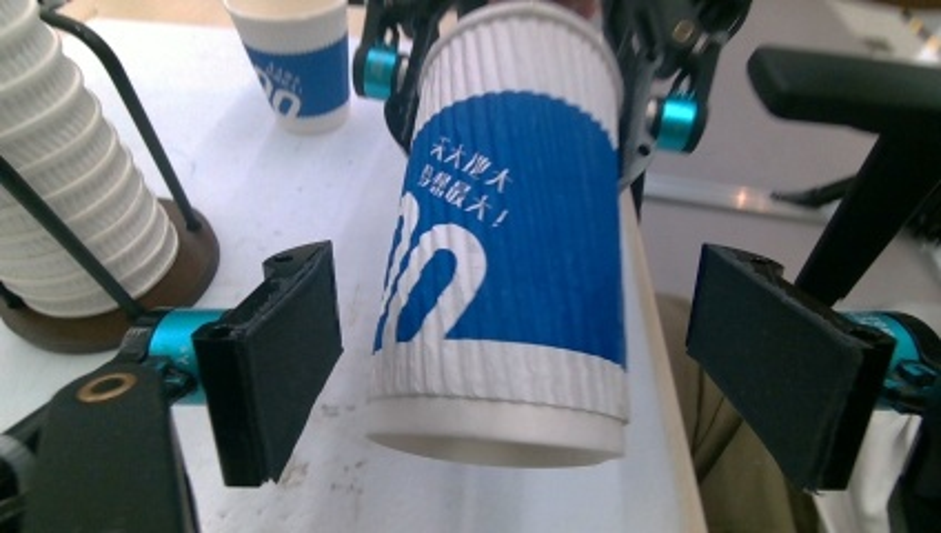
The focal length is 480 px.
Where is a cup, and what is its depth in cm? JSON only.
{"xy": [498, 387], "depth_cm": 8.2}
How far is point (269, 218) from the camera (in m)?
0.31
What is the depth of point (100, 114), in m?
0.22
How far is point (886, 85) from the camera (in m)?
0.35
